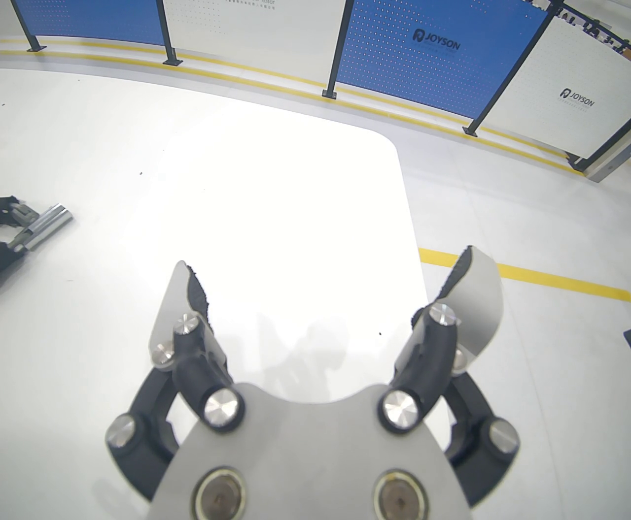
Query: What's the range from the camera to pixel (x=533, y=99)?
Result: 206 cm
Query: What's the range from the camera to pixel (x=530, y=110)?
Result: 214 cm
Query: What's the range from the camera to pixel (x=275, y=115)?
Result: 40 cm
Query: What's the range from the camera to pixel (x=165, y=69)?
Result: 208 cm
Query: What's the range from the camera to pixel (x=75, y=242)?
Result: 22 cm
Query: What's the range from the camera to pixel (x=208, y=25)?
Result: 192 cm
